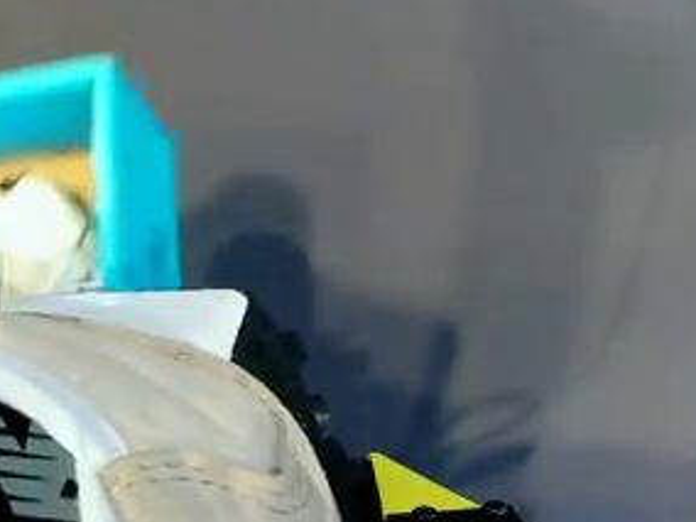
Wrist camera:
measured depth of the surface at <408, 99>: 36.4 centimetres
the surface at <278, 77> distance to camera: 35.0 centimetres
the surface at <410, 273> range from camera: 36.3 centimetres
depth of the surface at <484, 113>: 37.3 centimetres
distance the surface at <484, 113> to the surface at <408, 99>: 6.0 centimetres
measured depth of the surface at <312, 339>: 35.2 centimetres
